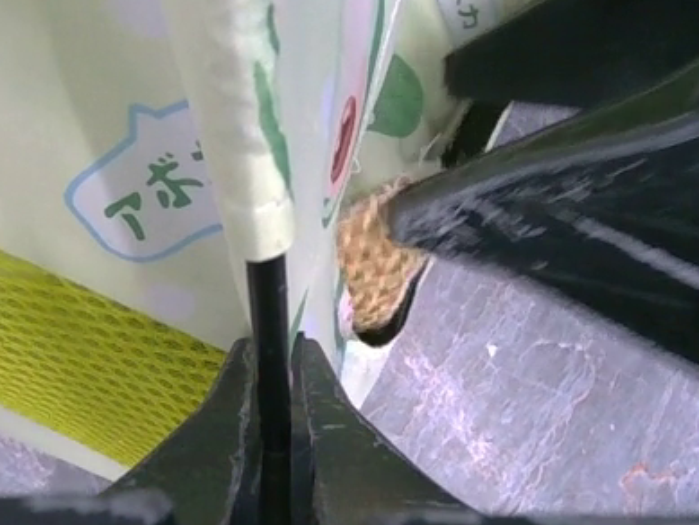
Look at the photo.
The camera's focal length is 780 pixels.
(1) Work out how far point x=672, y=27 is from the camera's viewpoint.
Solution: 0.199 meters
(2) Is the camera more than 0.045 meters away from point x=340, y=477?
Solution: Yes
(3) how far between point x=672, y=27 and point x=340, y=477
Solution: 0.164 meters
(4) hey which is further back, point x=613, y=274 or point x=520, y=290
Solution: Point x=520, y=290
